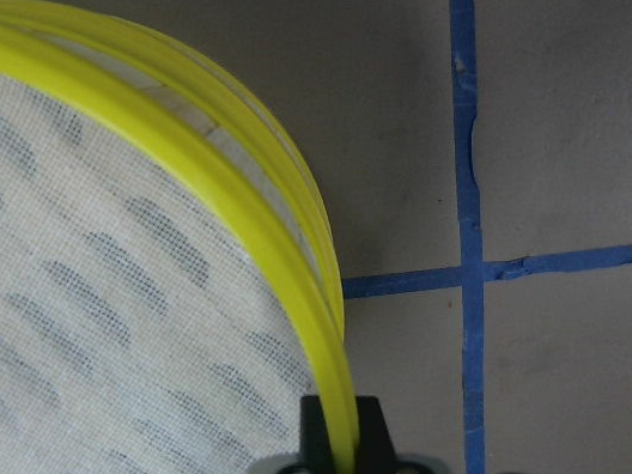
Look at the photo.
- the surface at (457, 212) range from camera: 0.250 m
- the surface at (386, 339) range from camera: 0.267 m
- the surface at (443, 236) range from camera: 0.253 m
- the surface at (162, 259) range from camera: 0.145 m
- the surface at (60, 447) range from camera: 0.164 m
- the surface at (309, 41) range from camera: 0.225 m
